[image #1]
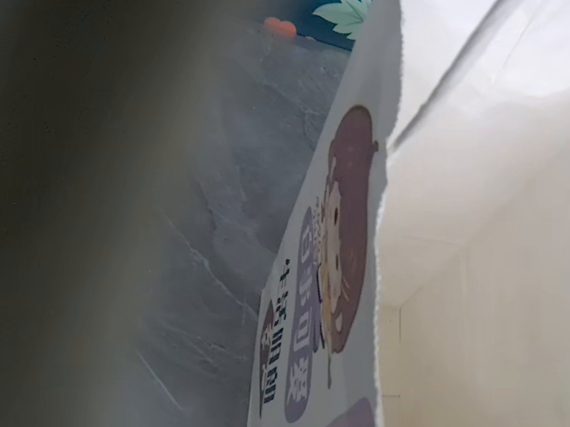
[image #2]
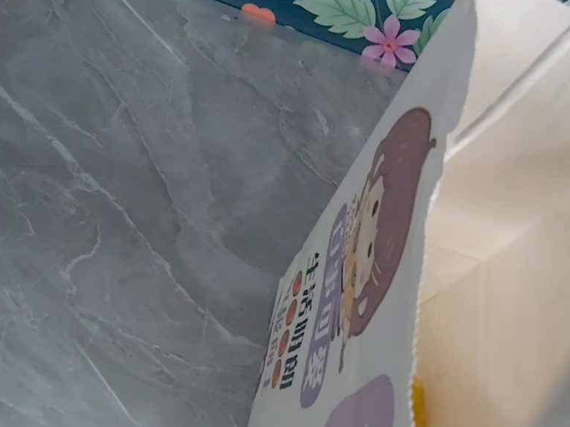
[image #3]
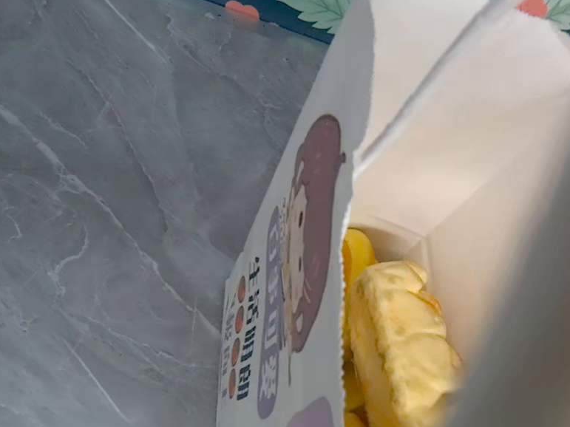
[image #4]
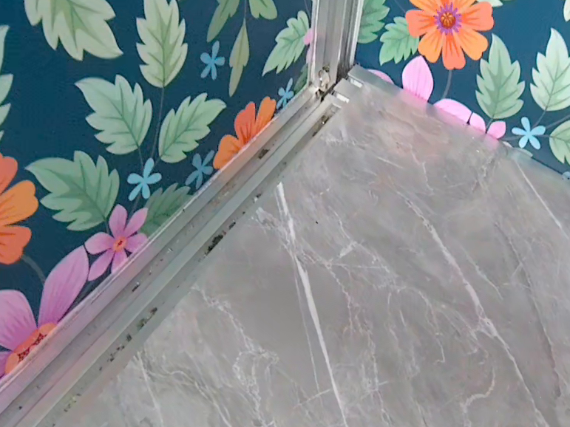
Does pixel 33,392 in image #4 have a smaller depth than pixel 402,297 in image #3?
no

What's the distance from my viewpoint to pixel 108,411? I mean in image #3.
roughly 13.4 inches

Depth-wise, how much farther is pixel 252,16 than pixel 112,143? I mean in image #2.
roughly 3.8 inches

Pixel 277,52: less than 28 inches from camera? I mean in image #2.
yes

